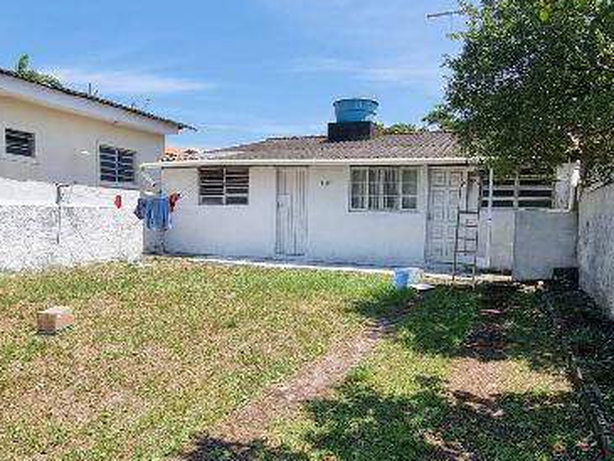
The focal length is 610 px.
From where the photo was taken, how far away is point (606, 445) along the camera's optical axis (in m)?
3.88

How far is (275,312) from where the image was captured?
8567mm

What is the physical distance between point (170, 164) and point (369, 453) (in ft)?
44.2

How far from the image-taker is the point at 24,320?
734 cm

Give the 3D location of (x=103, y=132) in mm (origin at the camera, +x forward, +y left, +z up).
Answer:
(15649, 5244, 2526)

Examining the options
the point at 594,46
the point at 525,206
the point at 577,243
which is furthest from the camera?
the point at 525,206

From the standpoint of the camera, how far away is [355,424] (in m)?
4.49

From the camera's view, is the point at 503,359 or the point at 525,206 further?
the point at 525,206

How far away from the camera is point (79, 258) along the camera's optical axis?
12.9 metres

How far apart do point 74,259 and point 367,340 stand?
25.9ft

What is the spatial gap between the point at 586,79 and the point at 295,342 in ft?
17.9

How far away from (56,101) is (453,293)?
9.59 m

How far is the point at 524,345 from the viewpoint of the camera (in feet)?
23.3

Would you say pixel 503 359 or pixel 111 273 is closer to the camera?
pixel 503 359

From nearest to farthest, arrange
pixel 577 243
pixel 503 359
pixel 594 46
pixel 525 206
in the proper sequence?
1. pixel 503 359
2. pixel 594 46
3. pixel 577 243
4. pixel 525 206

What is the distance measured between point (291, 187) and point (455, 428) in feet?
39.1

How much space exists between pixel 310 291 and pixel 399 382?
487 cm

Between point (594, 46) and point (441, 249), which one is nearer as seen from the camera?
point (594, 46)

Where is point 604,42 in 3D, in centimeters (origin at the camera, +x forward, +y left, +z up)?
(815, -395, 248)

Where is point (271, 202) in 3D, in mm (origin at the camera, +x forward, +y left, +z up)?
(16105, 935, 726)

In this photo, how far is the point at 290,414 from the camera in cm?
474

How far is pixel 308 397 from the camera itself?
16.9 feet

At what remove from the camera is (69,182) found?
576 inches
